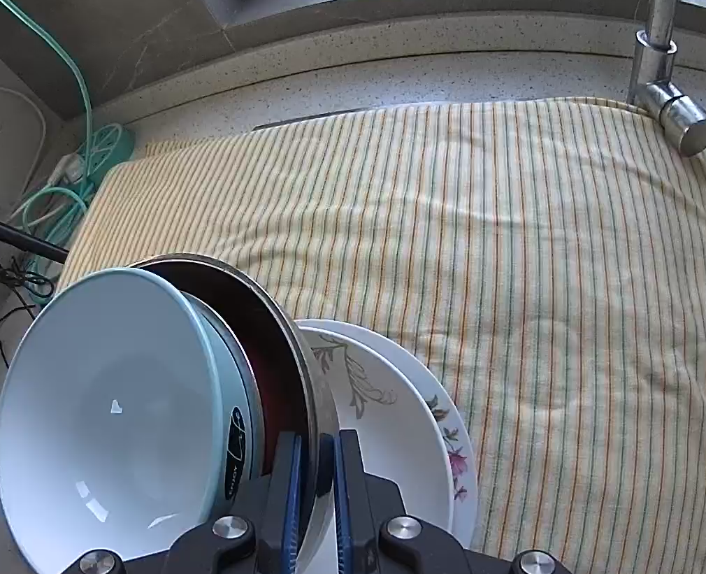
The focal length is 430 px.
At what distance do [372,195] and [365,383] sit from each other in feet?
0.509

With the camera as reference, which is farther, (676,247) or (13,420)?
(676,247)

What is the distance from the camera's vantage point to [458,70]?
16.64 inches

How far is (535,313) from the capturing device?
0.809 ft

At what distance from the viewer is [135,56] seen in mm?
481

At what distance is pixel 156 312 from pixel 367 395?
5.00 inches

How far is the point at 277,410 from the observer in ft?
0.400

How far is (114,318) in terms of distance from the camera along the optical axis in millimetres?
130

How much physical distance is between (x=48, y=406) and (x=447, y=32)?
489 mm

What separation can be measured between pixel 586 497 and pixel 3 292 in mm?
719

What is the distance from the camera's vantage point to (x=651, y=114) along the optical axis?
0.279 metres

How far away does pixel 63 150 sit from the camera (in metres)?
0.582

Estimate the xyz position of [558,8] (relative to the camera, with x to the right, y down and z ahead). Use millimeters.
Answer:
(229, -309, 361)

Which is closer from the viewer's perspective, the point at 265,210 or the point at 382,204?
the point at 382,204

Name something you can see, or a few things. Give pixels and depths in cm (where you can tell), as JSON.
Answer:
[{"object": "white flowered plate", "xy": [405, 426], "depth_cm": 19.9}, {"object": "tap", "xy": [663, 21]}]

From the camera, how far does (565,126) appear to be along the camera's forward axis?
30.7 centimetres

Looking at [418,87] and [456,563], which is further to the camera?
[418,87]

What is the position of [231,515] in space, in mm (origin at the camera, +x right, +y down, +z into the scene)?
(-24, 46, 75)
